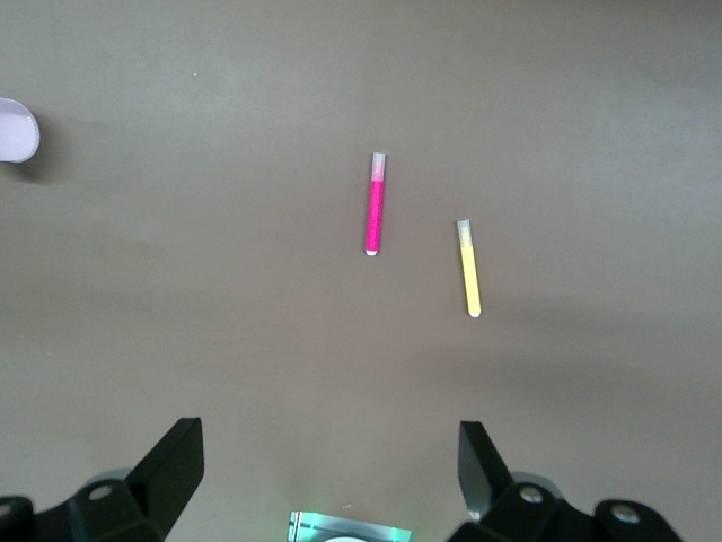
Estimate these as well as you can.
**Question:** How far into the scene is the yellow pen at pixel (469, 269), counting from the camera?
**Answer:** 58 centimeters

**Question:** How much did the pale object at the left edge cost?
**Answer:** I can't tell its price from a photo.

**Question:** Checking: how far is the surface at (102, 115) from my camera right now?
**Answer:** 58 centimeters

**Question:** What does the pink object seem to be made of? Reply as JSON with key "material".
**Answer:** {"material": "plastic"}

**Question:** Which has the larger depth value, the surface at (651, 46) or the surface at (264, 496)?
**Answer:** the surface at (264, 496)

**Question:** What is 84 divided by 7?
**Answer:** 12

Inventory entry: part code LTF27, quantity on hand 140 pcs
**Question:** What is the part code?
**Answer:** LTF27

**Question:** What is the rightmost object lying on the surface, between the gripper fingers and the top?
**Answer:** A yellow marker or pen

